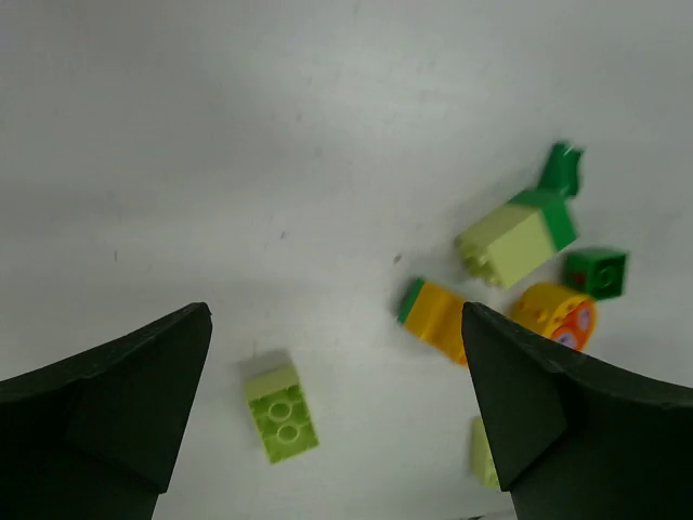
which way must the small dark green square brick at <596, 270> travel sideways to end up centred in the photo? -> left
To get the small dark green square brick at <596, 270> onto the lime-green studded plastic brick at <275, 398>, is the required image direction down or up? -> down
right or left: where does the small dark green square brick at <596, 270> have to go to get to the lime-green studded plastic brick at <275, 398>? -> left
